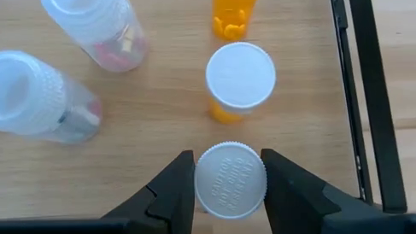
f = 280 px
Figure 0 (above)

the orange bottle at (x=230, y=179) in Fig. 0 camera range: 9.3 centimeters
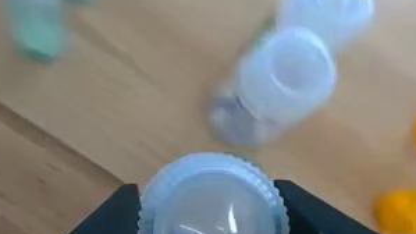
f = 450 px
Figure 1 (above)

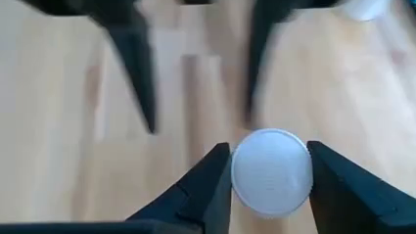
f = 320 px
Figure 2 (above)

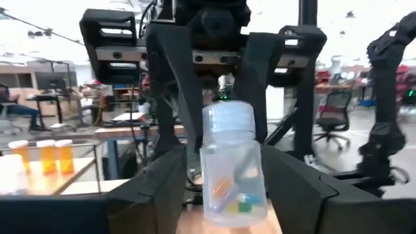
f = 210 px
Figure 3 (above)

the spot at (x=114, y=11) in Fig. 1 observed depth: 22.0 centimeters
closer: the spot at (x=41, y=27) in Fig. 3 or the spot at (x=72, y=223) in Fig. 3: The spot at (x=72, y=223) in Fig. 3
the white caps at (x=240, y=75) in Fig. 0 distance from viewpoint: 10.3 centimeters
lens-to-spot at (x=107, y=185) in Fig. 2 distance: 29.2 centimeters
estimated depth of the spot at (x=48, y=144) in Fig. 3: 40.1 centimeters
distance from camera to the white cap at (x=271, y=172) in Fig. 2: 9.6 centimeters
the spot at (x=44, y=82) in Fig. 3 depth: 468.3 centimeters
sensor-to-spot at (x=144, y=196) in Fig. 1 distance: 9.5 centimeters
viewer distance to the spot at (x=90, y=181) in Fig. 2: 29.1 centimeters
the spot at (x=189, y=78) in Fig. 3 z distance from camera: 13.3 centimeters
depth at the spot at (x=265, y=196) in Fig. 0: 9.4 centimeters
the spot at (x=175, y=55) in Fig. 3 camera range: 13.8 centimeters
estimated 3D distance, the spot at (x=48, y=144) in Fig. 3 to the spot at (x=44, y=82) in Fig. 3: 554.1 centimeters
